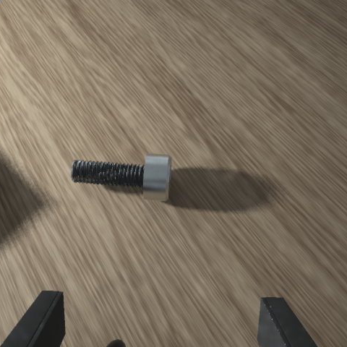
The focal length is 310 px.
In this photo, of the bolt at pixel (129, 175) and pixel (307, 26), the more distant one is pixel (307, 26).
Of pixel (178, 1) and pixel (287, 85), the one with the larger depth is pixel (178, 1).
Out of pixel (25, 35) and pixel (167, 214), the one further from the camera is pixel (25, 35).
